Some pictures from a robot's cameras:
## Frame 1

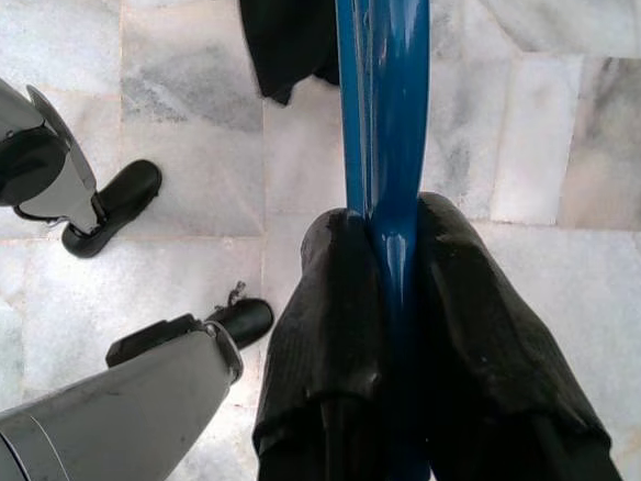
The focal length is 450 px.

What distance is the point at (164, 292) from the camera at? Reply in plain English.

71.5 cm from the camera.

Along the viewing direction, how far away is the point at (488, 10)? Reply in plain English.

Around 79.9 cm.

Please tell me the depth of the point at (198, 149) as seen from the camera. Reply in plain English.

Maybe 73.7 cm.

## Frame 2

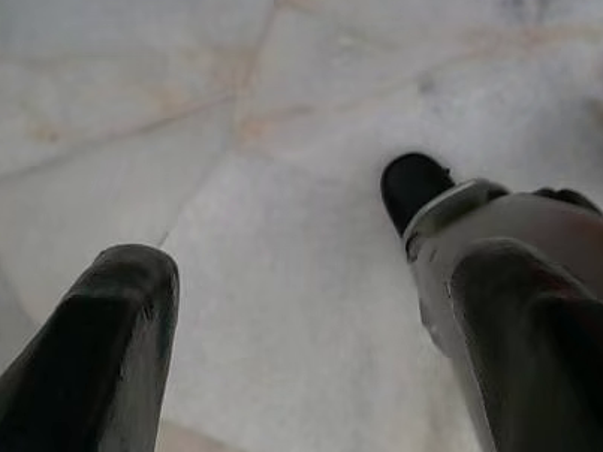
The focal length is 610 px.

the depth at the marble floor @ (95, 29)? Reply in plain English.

I'd say 62.3 cm.

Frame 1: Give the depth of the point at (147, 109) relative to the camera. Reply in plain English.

73.9 cm, roughly.

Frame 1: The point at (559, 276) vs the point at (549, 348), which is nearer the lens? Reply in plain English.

The point at (549, 348) is closer to the camera.

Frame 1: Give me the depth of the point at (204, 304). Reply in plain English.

71.6 cm from the camera.

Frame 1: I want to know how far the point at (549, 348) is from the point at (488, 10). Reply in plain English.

The distance is about 89.7 cm.

